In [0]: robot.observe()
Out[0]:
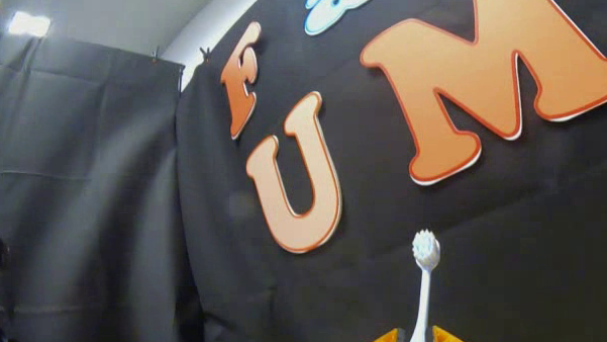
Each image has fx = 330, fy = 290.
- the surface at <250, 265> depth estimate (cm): 79.2
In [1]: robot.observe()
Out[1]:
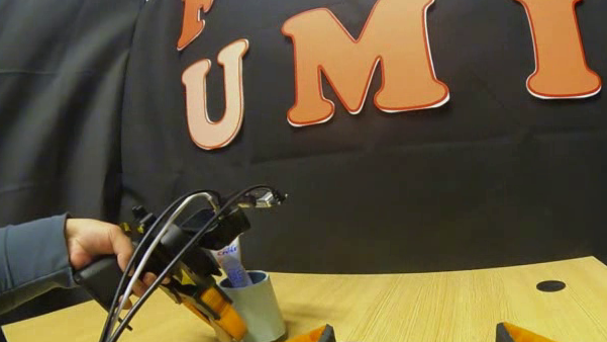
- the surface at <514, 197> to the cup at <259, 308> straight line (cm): 49.1
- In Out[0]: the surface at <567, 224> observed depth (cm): 30.0
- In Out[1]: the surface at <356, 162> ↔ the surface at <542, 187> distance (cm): 38.1
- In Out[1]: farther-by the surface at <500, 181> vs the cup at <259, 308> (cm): 10.5
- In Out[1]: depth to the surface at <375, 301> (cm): 50.3
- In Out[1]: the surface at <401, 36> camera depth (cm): 58.5
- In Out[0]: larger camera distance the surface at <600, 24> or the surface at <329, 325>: surface at <329, 325>
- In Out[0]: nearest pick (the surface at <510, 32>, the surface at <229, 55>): surface at <510, 32>
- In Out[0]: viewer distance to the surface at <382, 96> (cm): 53.3
